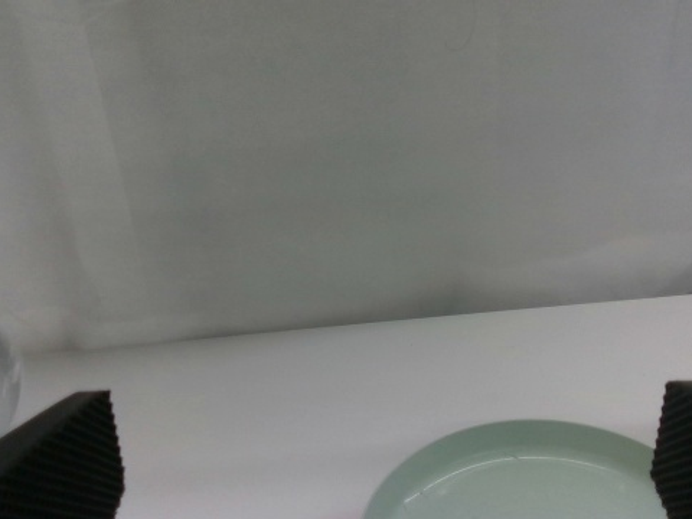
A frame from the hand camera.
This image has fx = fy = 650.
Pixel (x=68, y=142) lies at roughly 23 inches from the camera.
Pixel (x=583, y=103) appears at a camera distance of 22 inches.
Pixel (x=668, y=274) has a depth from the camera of 25 inches.
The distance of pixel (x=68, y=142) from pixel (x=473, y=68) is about 14 inches.
